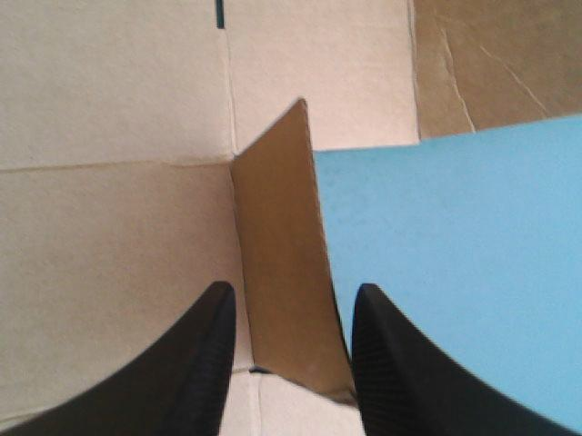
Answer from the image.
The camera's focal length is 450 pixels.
Point (503, 371) sits 25.7 centimetres from the camera.
Point (264, 102) sits 21.6 centimetres from the camera.
Point (565, 398) sits 27.2 centimetres from the camera.
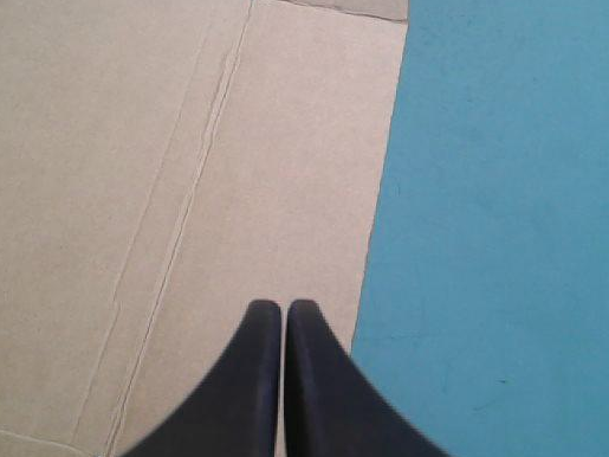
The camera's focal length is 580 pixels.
Point (170, 301) sits 29.0 centimetres from the camera.
Point (316, 71) sits 34.5 centimetres from the camera.
Point (157, 414) sits 27.2 centimetres from the camera.
